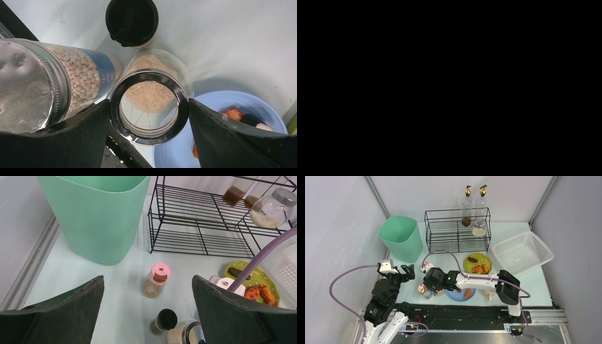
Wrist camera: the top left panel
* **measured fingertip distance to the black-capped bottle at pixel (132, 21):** 75 mm.
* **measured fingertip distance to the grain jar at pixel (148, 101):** 85 mm.
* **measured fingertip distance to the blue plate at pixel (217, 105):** 130 mm.
